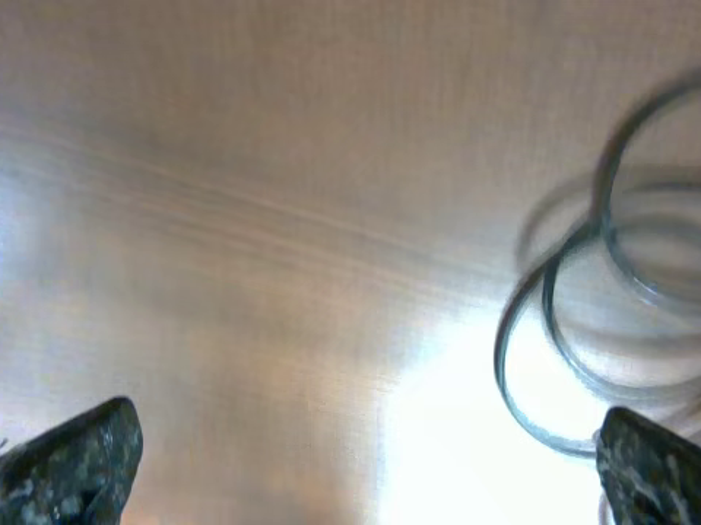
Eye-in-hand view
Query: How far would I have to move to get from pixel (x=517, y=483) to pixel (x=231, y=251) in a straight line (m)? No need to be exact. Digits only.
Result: 0.25
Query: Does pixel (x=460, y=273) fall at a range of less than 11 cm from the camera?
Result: no
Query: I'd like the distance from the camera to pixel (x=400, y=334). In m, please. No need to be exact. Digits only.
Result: 0.29
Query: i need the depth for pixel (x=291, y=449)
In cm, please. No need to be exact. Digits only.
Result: 33
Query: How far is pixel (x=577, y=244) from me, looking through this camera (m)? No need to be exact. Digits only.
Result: 0.26
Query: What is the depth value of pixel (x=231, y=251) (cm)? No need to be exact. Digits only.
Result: 28
